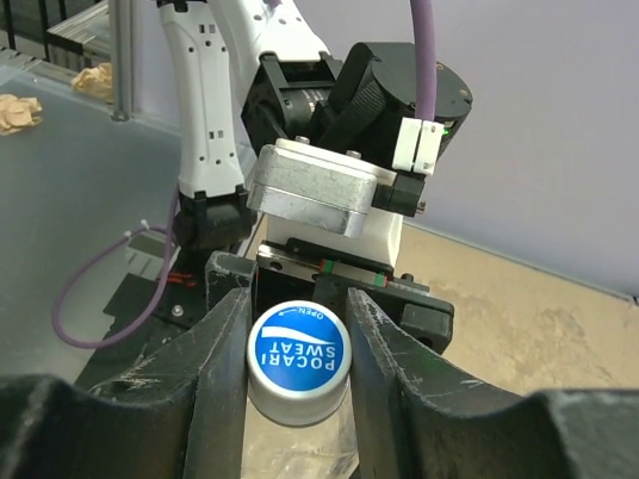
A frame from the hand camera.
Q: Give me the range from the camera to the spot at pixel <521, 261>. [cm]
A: About 83.9 cm.
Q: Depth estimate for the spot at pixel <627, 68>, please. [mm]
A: Looks like 637 mm.
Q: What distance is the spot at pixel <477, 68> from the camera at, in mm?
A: Its depth is about 674 mm.
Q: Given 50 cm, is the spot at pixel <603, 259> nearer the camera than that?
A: no
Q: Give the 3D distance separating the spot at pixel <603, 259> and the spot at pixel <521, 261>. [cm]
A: ~15.3 cm
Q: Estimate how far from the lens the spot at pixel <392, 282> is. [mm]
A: It's roughly 207 mm from the lens.
